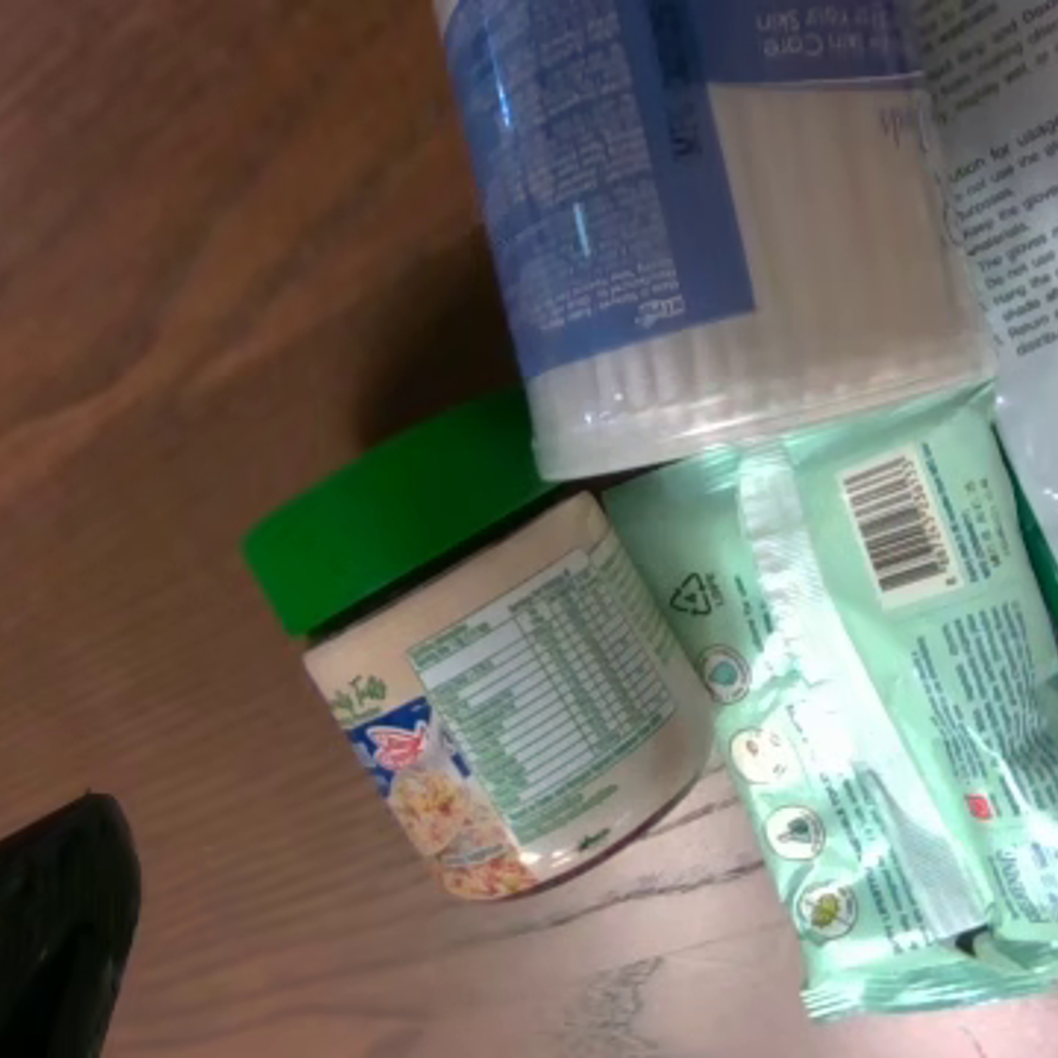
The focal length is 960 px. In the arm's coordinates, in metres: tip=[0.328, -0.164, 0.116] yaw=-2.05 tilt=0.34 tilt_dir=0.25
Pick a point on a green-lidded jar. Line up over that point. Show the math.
Green-lidded jar: pixel (498, 662)
Going straight down, the gripper lands at: (727, 604)
Gap right in the image ≈ -0.034 m
Gap up in the image ≈ -0.001 m
Image right, in the arm's axes = (cos(yaw), sin(yaw)) = (cos(-2.05), sin(-2.05)) = (-0.461, -0.887)
Image up, in the arm's axes = (-sin(yaw), cos(yaw)) = (0.887, -0.461)
Move = gap right × image right + gap up × image up = -0.034 × (-0.461, -0.887) + (-0.001) × (0.887, -0.461) = (0.015, 0.031) m
Target = tip + move = (0.328, -0.164) + (0.015, 0.031) = (0.343, -0.133) m
Distance to move = √(0.015² + 0.031²) = 0.034 m
Lined up before the move (within 0.02 m)? 0.034 ≥ 0.02, so no
